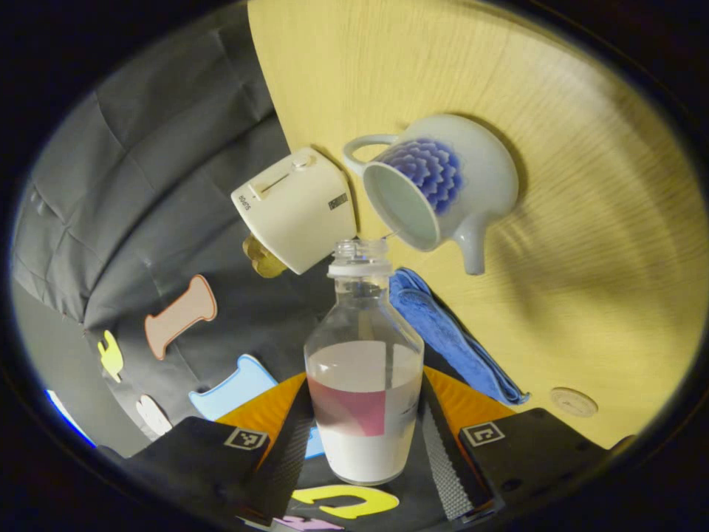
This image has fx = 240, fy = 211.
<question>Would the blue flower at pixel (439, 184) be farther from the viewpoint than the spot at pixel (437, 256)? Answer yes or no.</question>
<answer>No.</answer>
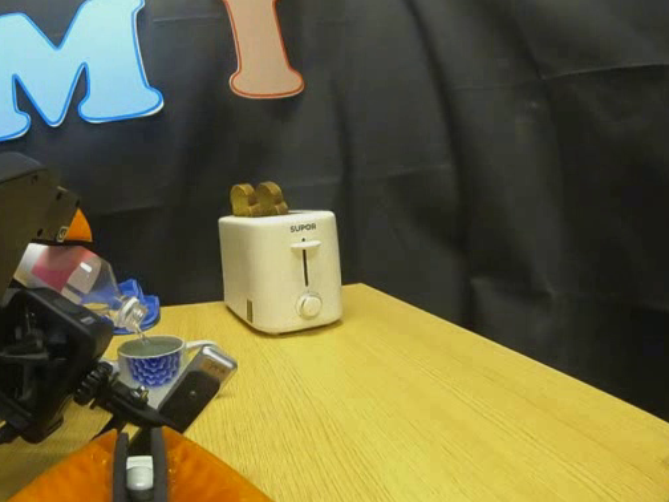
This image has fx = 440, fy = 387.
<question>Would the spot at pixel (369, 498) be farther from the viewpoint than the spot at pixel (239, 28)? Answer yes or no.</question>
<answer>No.</answer>
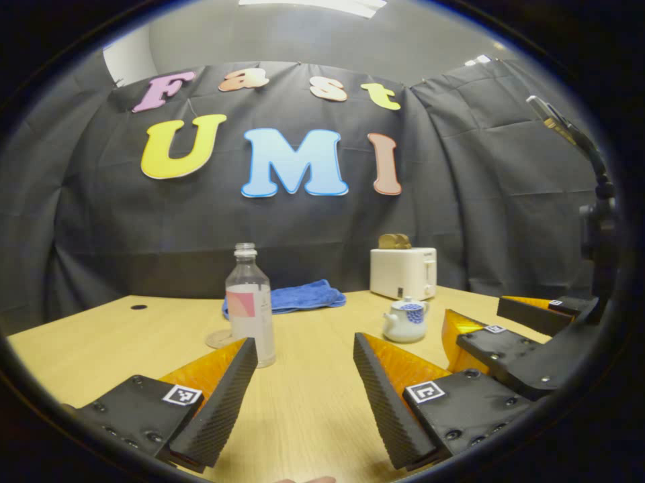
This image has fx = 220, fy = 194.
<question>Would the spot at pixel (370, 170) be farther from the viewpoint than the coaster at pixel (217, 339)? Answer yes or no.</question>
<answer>Yes.</answer>
